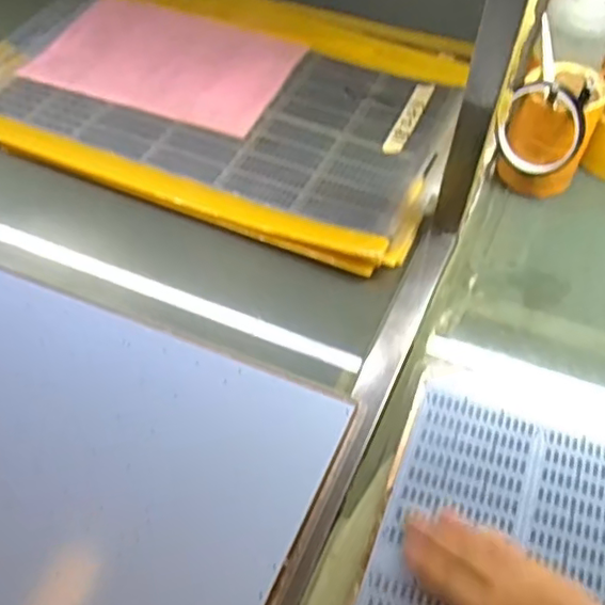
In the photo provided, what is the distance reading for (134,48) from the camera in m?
0.854

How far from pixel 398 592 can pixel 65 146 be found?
1.859 feet

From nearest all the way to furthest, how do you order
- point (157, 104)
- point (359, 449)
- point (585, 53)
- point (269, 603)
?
point (269, 603), point (359, 449), point (585, 53), point (157, 104)

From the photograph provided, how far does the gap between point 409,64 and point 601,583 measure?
649 mm

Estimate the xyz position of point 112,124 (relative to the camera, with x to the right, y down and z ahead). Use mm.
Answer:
(-212, -192, 756)

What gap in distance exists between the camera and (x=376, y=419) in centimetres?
52.5

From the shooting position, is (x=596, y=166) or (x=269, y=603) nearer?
(x=269, y=603)

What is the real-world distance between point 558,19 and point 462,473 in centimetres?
47.0

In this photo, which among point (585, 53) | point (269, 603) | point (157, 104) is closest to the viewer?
point (269, 603)

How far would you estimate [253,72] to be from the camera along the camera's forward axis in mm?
826

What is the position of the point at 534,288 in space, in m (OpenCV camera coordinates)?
(0.233, -0.010, 0.643)

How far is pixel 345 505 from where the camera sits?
1.552ft

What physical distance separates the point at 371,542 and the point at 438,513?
0.057 meters

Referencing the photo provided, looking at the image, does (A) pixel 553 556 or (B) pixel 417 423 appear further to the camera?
(B) pixel 417 423

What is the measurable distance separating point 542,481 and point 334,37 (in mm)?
640

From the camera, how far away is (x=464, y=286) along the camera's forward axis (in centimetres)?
63.4

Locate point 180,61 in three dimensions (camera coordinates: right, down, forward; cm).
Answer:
(-14.8, -28.7, 84.0)

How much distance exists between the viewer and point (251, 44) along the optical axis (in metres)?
0.869

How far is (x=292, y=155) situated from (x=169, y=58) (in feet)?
0.785

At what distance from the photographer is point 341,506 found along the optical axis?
18.59 inches

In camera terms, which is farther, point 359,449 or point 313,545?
point 359,449

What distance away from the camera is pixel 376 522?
0.465m

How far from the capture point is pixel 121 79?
80.8cm
